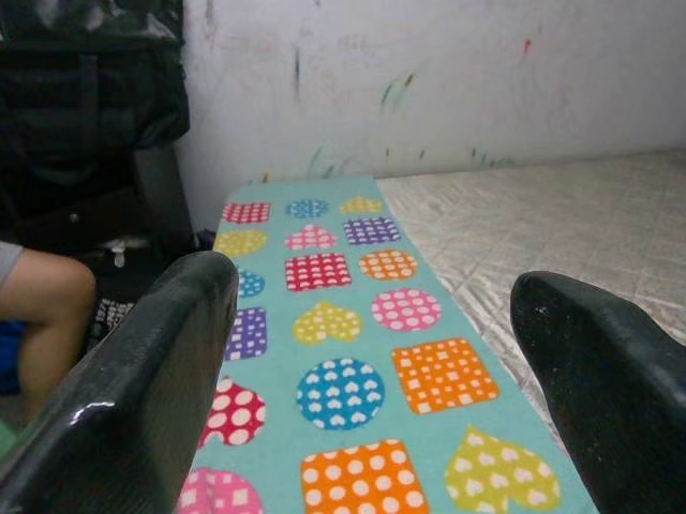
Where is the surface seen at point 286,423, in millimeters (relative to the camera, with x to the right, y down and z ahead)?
(-81, 219, 575)

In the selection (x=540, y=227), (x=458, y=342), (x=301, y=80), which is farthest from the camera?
(x=301, y=80)

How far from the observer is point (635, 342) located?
2.58 inches

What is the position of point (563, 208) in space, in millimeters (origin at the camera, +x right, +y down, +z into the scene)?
(565, -125, 1159)

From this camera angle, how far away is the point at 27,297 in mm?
796

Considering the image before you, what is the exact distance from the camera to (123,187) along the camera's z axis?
38.05 inches

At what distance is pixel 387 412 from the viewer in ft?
1.918

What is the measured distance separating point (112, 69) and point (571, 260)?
0.999 m

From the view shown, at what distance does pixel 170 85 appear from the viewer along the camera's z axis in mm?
941

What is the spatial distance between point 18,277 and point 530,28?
4.761ft

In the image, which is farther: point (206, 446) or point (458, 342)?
point (458, 342)

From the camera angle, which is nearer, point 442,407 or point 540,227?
point 442,407

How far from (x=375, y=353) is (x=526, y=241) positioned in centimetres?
51.4

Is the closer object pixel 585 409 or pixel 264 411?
pixel 585 409

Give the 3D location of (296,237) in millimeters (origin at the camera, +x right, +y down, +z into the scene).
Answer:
(-122, -44, 1041)

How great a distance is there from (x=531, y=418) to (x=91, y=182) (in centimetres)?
94.6

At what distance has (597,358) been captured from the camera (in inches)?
2.79

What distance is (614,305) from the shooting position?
0.074m

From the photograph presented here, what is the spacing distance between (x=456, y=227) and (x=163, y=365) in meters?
1.062

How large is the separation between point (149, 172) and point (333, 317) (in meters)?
0.582

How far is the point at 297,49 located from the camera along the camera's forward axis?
1.239 metres

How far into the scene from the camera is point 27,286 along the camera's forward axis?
79.2 cm

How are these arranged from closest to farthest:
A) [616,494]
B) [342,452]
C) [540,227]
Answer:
[616,494], [342,452], [540,227]
